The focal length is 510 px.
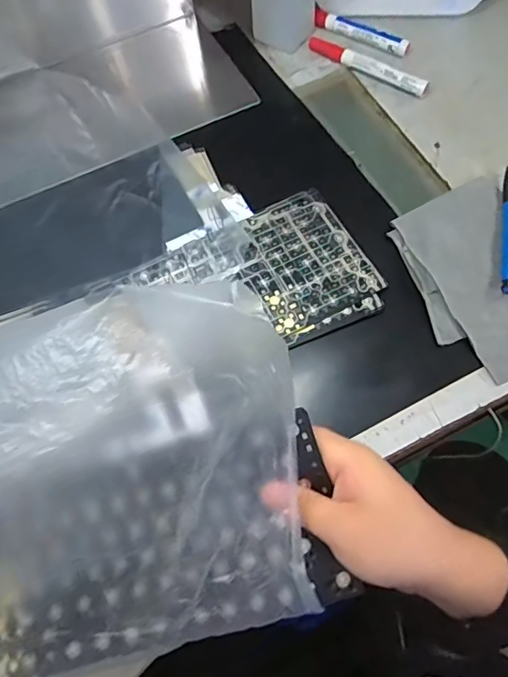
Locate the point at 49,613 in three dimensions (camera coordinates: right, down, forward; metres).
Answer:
(-0.134, 0.181, 0.337)

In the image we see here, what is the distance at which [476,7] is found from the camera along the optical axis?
570 mm

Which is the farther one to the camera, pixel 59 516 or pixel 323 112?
pixel 323 112

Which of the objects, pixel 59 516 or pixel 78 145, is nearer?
pixel 59 516

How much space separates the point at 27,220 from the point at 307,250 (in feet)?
0.866

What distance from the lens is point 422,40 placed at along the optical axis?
570mm

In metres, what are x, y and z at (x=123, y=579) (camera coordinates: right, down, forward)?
(-0.086, 0.160, 0.338)

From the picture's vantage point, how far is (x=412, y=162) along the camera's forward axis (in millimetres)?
506

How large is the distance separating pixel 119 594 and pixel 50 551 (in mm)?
57

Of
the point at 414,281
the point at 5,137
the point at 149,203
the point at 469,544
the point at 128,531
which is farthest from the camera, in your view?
the point at 5,137

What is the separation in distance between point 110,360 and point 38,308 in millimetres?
173

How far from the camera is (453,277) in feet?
1.407

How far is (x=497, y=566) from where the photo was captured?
296 mm

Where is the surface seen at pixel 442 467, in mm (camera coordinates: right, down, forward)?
(286, 196, 761)

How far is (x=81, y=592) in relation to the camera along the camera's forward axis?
1.117 feet

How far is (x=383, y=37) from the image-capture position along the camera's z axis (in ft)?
1.841

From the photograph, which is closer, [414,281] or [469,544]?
[469,544]

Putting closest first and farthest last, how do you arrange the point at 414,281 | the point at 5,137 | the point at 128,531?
the point at 128,531
the point at 414,281
the point at 5,137

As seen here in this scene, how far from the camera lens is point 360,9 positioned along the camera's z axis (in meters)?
0.583

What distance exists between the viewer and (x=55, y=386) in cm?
30.5

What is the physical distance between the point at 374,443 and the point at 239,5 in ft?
1.780

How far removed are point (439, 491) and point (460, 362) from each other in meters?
0.436
